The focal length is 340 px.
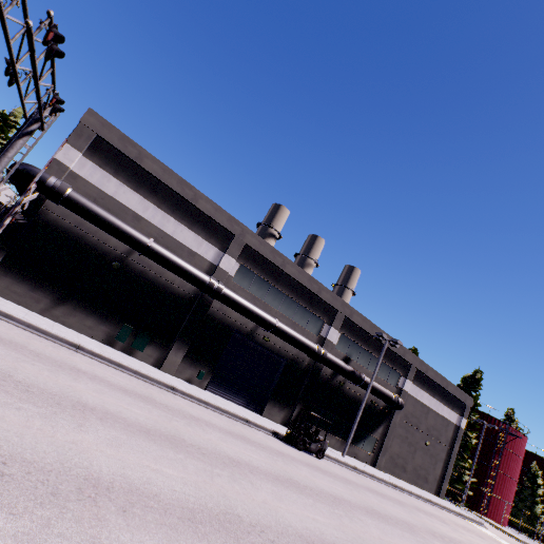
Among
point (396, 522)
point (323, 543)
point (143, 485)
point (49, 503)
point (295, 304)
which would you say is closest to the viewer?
point (49, 503)

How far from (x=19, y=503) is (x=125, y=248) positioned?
55.5ft

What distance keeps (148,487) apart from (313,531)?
4.66 metres

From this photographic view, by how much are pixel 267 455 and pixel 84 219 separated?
48.4 feet

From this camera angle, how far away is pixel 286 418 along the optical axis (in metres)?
25.5

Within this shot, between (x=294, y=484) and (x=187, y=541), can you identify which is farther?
(x=294, y=484)

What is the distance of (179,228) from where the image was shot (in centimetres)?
2120

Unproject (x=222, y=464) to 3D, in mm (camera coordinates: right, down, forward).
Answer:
(-1454, 5628, 9810)

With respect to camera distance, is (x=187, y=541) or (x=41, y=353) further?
(x=41, y=353)

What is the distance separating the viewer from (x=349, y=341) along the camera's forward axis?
2925cm

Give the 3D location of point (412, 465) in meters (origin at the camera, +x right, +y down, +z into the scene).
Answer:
(13.61, 18.84, 33.50)

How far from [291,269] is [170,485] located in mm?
19651

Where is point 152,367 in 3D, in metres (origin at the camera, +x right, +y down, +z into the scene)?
(-7.19, 5.71, 19.86)

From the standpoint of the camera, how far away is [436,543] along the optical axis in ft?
47.8

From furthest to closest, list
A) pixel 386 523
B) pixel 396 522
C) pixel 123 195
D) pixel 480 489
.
pixel 480 489, pixel 123 195, pixel 396 522, pixel 386 523

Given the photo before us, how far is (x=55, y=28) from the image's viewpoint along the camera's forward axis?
9260 millimetres

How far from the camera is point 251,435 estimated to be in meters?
16.5

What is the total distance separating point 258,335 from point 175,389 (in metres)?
8.35

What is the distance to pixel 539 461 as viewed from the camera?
58.5m

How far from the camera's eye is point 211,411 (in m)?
17.3

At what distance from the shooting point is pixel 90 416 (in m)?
7.98

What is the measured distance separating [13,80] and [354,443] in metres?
32.8

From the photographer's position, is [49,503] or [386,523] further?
[386,523]
